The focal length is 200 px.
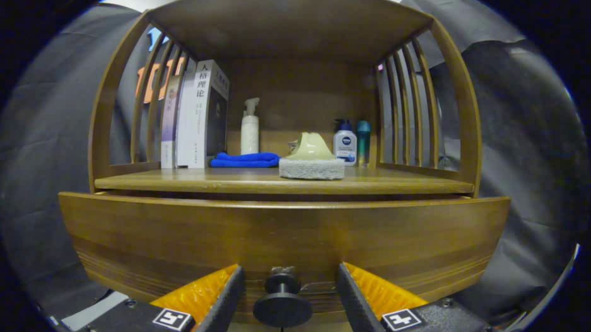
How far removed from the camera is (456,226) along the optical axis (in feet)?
0.48

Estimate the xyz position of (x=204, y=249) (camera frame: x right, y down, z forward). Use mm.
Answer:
(-70, 72, 132)

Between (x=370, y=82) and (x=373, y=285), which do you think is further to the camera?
(x=370, y=82)

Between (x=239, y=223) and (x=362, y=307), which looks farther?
(x=239, y=223)

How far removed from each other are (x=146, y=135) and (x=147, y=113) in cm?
6.4

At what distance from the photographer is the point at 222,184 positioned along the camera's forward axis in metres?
0.18

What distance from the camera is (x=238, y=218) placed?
0.13 meters

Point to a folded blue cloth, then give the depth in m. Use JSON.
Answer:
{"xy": [245, 160], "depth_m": 0.394}

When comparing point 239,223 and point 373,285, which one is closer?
point 373,285

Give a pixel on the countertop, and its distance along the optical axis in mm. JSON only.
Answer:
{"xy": [199, 181], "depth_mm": 180}

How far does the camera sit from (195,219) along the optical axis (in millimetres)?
131

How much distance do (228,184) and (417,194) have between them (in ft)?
0.63

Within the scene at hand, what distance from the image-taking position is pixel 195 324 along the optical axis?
0.05 meters

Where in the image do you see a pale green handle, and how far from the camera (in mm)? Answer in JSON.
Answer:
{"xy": [311, 153], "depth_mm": 213}

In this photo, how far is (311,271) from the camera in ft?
0.46

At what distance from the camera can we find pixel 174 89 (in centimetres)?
35.3

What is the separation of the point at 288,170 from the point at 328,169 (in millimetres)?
40

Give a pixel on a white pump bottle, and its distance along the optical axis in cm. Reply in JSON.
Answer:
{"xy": [250, 127], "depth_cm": 48.9}

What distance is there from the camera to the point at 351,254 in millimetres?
141

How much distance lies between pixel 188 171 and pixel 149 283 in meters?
0.22

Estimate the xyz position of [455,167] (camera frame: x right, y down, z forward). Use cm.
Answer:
(68.3, -1.7, 67.0)
